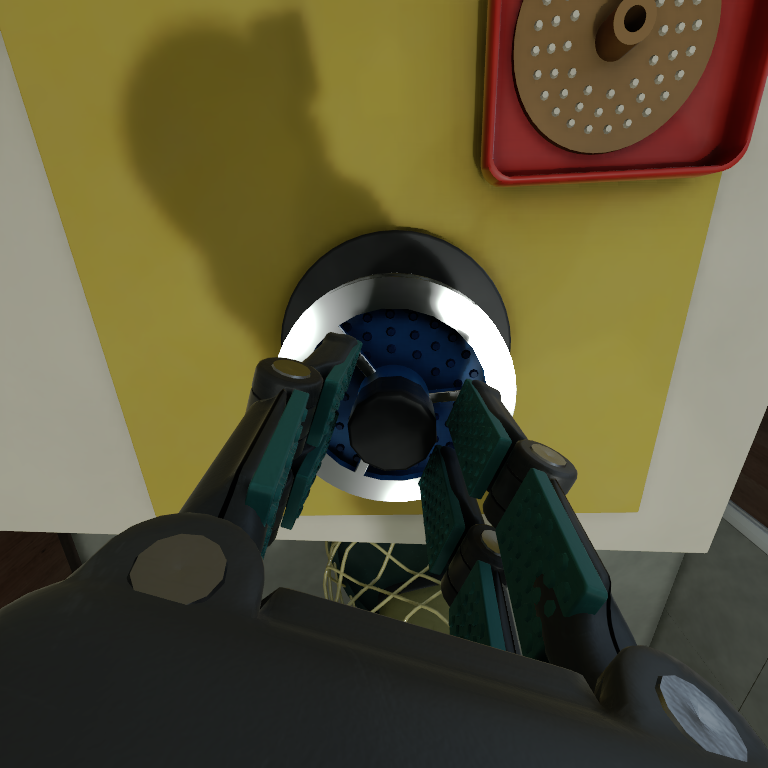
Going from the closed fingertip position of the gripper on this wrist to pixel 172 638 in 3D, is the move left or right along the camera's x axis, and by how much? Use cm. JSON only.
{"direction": "left", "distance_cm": 1.9}

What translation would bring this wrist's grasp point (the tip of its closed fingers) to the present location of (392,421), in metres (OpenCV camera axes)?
(0.001, -0.006, 0.002)

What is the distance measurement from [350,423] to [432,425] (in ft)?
0.096

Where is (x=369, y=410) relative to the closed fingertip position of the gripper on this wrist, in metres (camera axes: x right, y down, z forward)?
(-0.008, -0.010, 0.001)

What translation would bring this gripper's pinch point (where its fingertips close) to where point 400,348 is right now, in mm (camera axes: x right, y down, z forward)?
(5, -34, 30)

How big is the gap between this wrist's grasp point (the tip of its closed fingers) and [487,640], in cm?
6.5

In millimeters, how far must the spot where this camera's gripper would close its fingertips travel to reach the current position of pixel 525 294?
148

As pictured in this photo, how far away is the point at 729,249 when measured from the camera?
219mm

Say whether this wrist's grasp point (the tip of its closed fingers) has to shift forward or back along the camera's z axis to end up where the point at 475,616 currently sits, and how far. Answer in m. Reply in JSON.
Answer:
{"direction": "back", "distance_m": 0.045}

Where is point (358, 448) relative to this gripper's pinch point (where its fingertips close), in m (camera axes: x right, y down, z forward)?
(-0.012, 0.004, 0.006)

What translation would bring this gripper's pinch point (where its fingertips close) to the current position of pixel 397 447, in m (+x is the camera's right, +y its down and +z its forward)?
(0.002, 0.004, 0.005)

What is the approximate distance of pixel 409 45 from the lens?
184mm

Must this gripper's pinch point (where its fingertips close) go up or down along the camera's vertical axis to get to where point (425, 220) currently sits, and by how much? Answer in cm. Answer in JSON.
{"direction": "up", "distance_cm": 11.4}

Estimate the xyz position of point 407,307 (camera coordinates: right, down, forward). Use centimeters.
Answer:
(0.9, -3.1, 14.6)

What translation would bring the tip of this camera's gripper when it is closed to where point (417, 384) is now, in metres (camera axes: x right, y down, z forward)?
(0.010, -0.019, 0.014)

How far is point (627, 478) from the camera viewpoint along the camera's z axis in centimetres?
26.8

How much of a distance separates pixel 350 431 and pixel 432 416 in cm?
3.0

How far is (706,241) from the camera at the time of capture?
0.715 ft

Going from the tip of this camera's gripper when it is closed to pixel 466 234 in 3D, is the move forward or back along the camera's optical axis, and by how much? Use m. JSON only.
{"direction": "forward", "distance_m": 0.086}

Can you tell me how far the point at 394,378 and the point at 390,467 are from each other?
33mm
